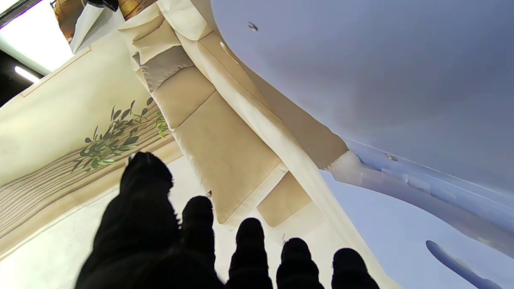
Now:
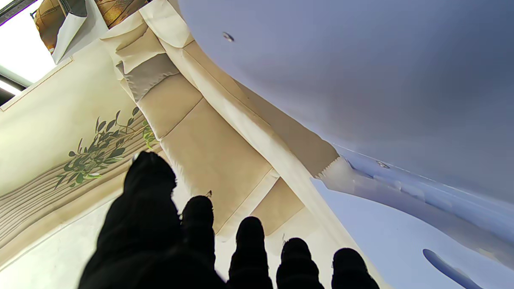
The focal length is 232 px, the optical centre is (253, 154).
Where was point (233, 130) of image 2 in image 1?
[244, 123]
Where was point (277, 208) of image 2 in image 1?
[284, 201]
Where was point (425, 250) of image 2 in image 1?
[428, 242]
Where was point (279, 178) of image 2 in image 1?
[288, 172]
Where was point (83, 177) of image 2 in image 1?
[98, 163]
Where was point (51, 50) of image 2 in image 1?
[69, 39]
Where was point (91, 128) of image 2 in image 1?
[107, 116]
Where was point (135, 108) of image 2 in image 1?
[150, 98]
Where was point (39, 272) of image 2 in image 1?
[54, 250]
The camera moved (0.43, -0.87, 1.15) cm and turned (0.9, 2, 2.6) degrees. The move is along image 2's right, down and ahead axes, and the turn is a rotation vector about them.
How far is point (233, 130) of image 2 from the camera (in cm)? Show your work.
Same point in image 1: (244, 123)
Lens distortion: small
Corrected for the turn = (244, 123) rotated by (-0.9, -2, -2.6) degrees = (235, 127)
Disparity in y = 127 − 130 = -3 px, too small to triangulate
Depth ≈ 68.6 cm
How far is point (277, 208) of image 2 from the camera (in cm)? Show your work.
Same point in image 1: (284, 201)
Lens distortion: small
Corrected for the turn = (284, 201) rotated by (-0.9, -2, -2.6) degrees = (278, 203)
Disparity in y = 203 − 208 = -5 px, too small to triangulate
Depth ≈ 52.7 cm
